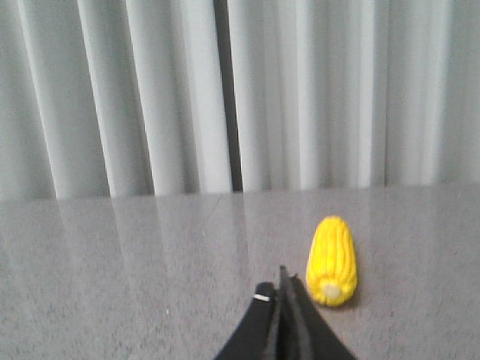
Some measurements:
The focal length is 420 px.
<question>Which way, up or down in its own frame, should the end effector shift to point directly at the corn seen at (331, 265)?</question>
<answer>You'd move down.</answer>
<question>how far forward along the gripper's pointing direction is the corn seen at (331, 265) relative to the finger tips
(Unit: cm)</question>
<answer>Around 26.8 centimeters to go.</answer>
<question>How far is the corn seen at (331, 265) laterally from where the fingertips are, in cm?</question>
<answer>Best guess: 5.1 centimeters right.</answer>
